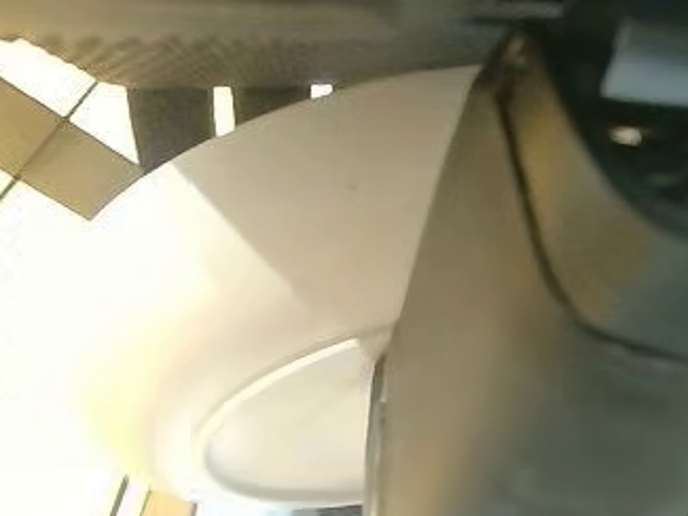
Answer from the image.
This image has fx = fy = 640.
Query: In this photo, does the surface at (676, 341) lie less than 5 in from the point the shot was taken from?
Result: Yes
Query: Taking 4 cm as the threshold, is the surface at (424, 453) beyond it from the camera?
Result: Yes
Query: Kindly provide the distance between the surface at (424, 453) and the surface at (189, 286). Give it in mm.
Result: 41 mm
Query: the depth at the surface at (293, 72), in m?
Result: 0.08 m
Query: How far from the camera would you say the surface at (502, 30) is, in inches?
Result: 3 in
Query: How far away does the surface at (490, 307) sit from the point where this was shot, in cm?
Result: 6 cm
